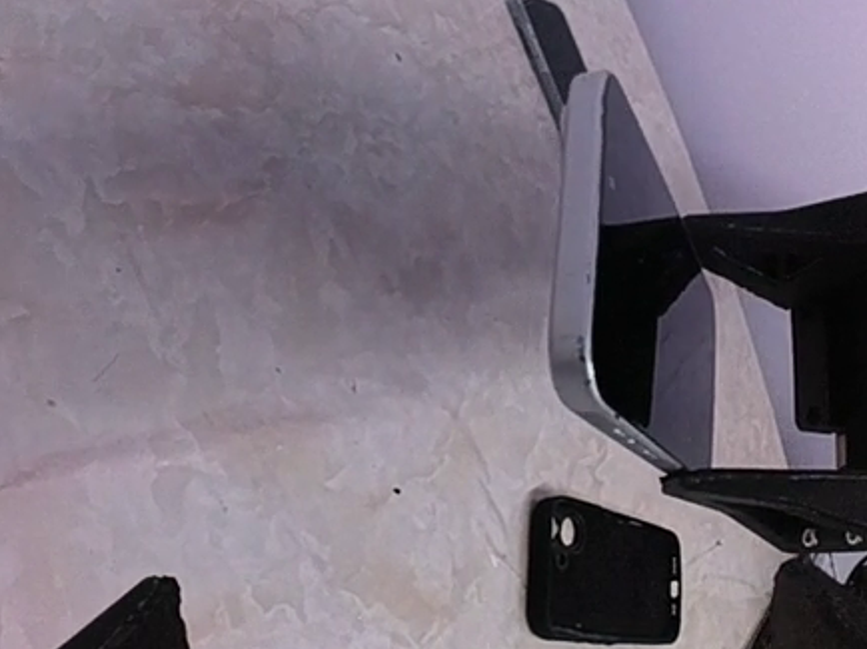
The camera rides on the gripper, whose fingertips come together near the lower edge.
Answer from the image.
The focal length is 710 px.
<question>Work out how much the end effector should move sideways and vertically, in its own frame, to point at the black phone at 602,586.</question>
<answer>The in-plane displacement from the gripper axis to the black phone at 602,586 amounts to 7.3 cm right and 22.8 cm down.</answer>
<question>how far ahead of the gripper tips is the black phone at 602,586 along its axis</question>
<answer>The approach depth from the fingertips to the black phone at 602,586 is about 18.3 cm.</answer>
